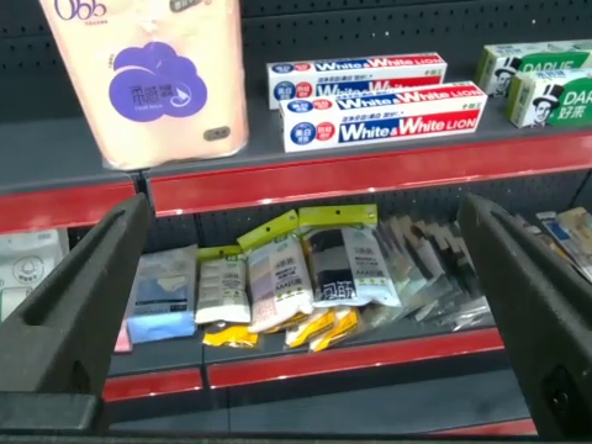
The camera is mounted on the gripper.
> I want to know how far the pink tissue pack at (151, 80) is from the camera.
(a) 348 mm
(b) 176 mm
a
> Find which of the point at (59, 283) and the point at (400, 274) lies farther from the camera.
(a) the point at (400, 274)
(b) the point at (59, 283)
a
> What's farther from the viewpoint: the point at (519, 64) or the point at (276, 270)?
(a) the point at (519, 64)
(b) the point at (276, 270)
b
> Depth of the point at (559, 327) from the viewer?
(a) 139 mm
(b) 82 mm
b
> Which one is less deep in the scene, the point at (423, 341) or the point at (216, 86)?
(a) the point at (423, 341)
(b) the point at (216, 86)
b
> What distance separates the point at (400, 274) from the pink tissue pack at (151, 80)?
(a) 268 mm
(b) 559 mm
(c) 129 mm
(d) 1166 mm
b
